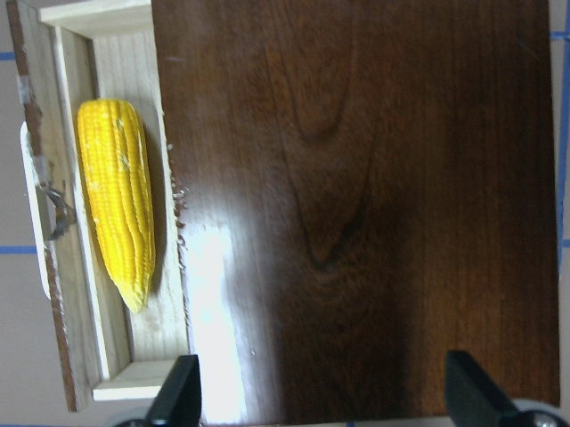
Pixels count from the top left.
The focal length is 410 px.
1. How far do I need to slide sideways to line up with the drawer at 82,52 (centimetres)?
19.6 centimetres to the left
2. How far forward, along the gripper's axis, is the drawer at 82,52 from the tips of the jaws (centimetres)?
22.6 centimetres
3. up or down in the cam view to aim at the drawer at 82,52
up
